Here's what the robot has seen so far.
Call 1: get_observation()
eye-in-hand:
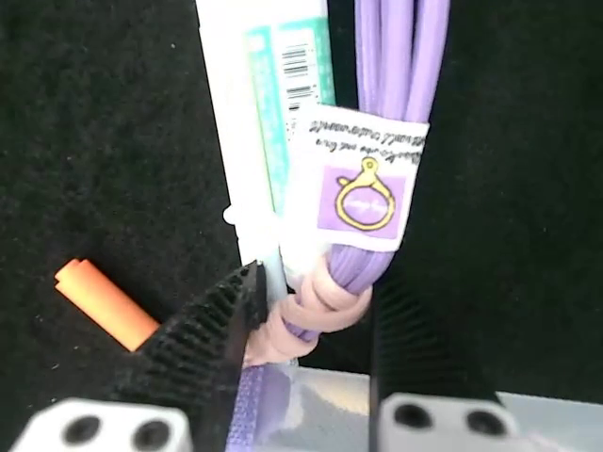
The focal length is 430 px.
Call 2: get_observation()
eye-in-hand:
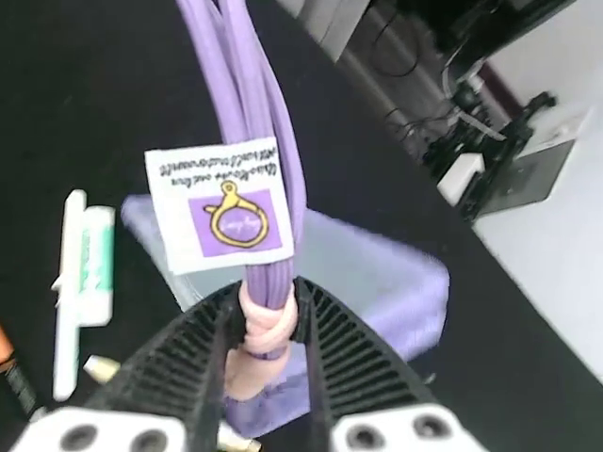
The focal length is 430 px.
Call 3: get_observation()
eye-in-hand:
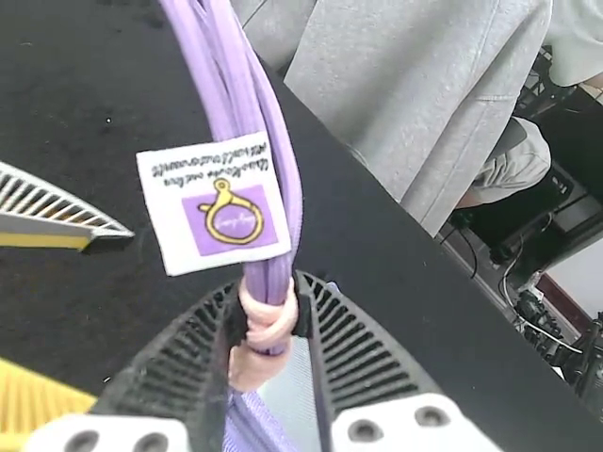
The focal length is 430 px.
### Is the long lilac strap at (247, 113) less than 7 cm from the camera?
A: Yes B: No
B

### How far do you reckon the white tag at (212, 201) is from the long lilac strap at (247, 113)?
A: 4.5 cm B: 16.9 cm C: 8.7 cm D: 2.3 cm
D

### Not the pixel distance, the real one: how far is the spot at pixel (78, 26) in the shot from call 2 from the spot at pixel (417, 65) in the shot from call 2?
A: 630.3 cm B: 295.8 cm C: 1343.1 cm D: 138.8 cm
D

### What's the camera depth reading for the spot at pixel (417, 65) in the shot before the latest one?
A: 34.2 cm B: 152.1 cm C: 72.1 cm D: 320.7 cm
B

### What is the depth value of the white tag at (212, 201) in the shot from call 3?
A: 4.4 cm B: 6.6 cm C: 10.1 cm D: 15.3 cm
C

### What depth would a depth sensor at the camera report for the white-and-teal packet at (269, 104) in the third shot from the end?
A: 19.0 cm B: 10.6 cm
B

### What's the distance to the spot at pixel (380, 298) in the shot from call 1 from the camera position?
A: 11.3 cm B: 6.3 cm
A

